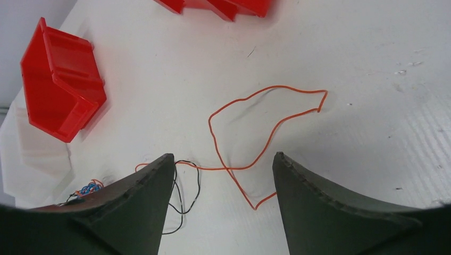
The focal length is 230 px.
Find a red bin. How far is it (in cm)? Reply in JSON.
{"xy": [63, 82], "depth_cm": 34.2}
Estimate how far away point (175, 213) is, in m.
0.295
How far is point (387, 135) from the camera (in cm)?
17.2
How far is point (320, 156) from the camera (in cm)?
19.9
